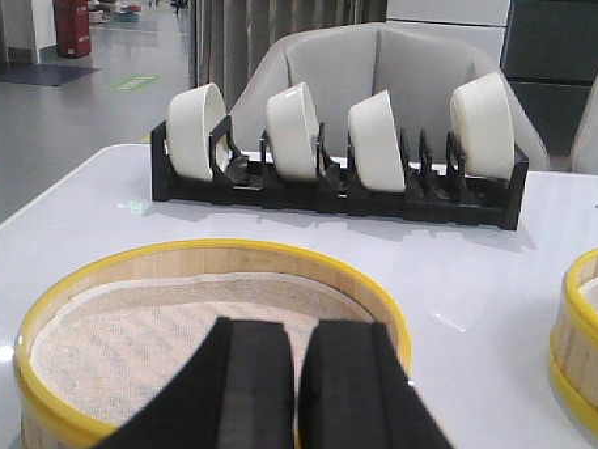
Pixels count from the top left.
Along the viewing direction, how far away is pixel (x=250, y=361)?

0.099 m.

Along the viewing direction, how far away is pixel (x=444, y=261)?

0.613 m.

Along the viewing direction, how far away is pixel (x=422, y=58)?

1.019 m.

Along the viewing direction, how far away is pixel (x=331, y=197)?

0.704 m.

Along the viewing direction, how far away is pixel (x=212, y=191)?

0.716 m.

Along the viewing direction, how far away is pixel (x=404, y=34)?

1.037 m.

